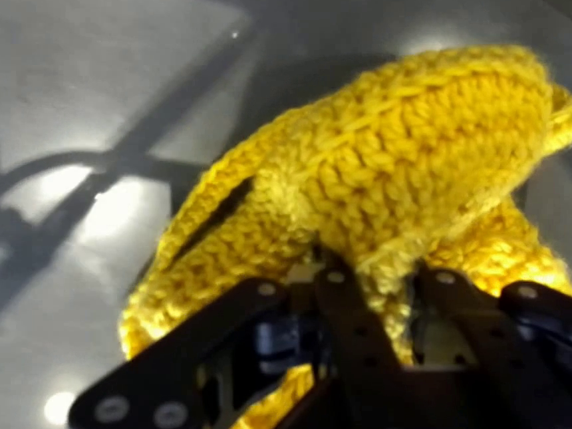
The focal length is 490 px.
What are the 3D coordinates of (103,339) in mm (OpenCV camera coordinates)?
(-69, 47, 185)

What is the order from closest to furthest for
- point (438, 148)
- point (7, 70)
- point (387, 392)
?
point (387, 392) → point (438, 148) → point (7, 70)

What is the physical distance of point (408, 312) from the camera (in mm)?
138

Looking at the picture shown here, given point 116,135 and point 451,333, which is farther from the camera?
point 116,135

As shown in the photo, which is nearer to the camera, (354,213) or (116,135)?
(354,213)

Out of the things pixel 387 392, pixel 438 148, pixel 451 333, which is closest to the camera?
pixel 387 392

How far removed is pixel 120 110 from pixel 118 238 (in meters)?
0.046

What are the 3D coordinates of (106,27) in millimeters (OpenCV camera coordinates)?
(-59, -61, 158)

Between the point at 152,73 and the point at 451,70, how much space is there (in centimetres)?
9.6

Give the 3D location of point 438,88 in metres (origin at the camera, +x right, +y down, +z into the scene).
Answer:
(0.041, -0.034, 0.131)

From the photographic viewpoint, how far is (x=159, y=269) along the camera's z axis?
153 millimetres

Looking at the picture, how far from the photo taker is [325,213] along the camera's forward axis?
133mm

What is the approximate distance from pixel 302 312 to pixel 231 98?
0.086 m

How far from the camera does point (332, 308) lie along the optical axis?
0.110 metres

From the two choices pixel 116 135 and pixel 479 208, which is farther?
pixel 116 135

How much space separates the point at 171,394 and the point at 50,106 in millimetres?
116

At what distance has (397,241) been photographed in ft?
0.423

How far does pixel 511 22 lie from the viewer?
186 millimetres

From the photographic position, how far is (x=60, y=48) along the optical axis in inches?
6.19

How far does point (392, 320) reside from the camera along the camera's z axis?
140 millimetres

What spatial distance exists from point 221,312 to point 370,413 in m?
0.046

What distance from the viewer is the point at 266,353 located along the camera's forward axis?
0.121 meters

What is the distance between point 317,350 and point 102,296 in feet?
0.312
